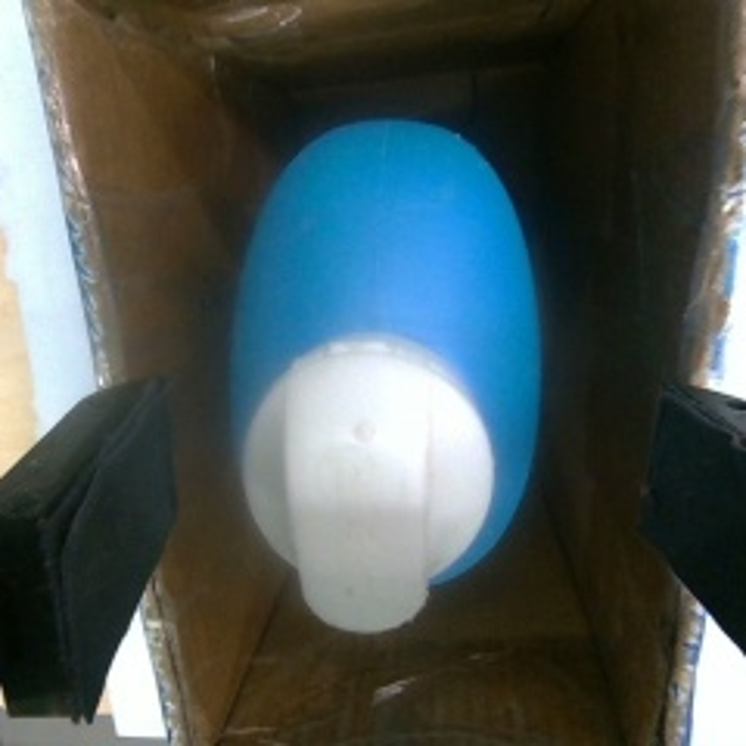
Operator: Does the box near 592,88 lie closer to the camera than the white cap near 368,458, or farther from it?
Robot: Farther.
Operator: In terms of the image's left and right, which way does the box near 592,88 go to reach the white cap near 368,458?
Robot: Left.
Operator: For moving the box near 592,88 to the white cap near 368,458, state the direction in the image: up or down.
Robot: Down.
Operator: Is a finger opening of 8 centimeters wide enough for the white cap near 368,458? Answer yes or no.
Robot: Yes.
